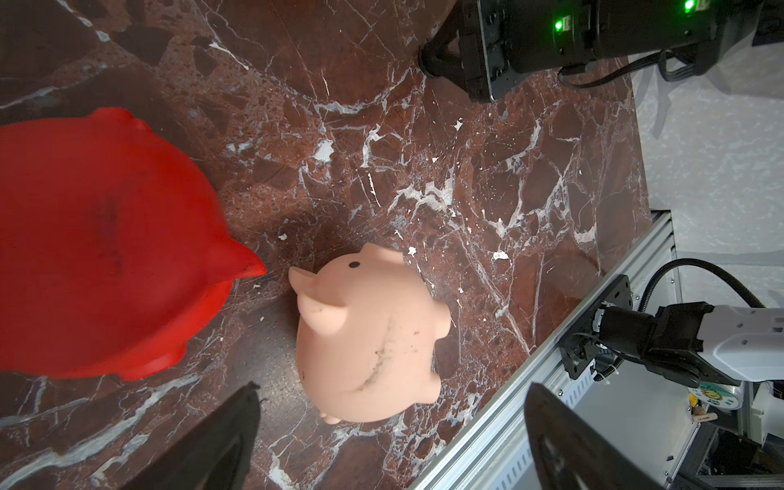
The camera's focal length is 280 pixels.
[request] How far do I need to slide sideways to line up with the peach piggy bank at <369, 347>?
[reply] Left 0.013 m.
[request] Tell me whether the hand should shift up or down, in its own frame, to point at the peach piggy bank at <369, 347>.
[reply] Down.
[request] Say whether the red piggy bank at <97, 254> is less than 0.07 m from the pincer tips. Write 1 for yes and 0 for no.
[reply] 0
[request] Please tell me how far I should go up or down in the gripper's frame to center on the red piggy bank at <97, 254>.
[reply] Up 0.036 m.
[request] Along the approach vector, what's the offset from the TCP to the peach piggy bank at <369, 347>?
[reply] About 0.059 m.
